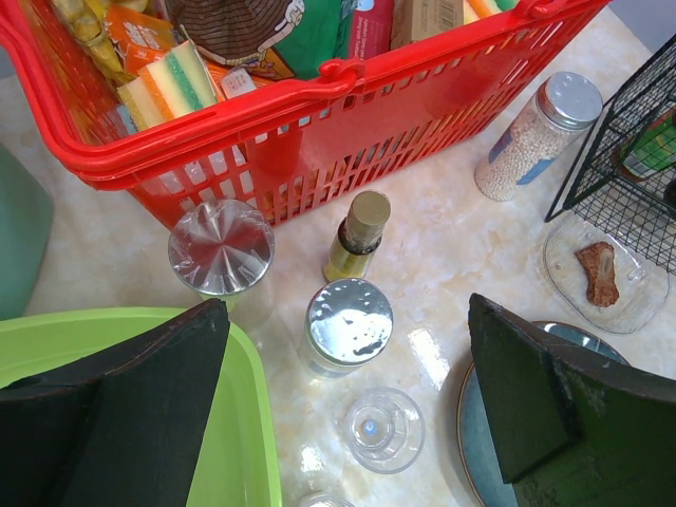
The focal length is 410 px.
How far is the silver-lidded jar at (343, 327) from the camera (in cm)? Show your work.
True size ≈ 5.7 cm
Edges: (305, 324), (391, 331)
Size in the image = sqrt((391 - 305)^2 + (331 - 324)^2) = 86 px
Distance from the camera = focal length * true size / size in the image = 410 * 5.7 / 86 = 27.2 cm
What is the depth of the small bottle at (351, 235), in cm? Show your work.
True size ≈ 3.4 cm
Edges: (338, 230), (377, 246)
Size in the image = sqrt((377 - 338)^2 + (246 - 230)^2) = 42 px
Distance from the camera = focal length * true size / size in the image = 410 * 3.4 / 42 = 33.2 cm
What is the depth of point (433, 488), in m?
0.377
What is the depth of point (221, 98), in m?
0.278
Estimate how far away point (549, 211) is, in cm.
49.9
